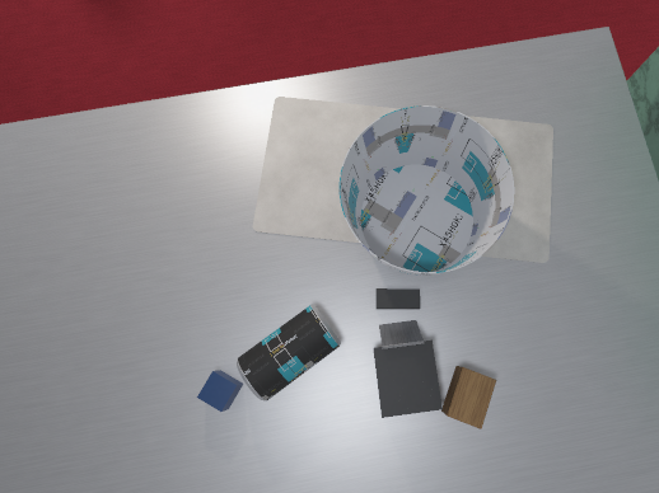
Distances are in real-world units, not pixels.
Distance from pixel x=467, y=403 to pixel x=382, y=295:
17.6 cm
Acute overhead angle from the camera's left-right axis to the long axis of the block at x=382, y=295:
1°
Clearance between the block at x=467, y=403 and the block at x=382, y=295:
8.9 cm
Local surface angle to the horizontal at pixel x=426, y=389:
0°
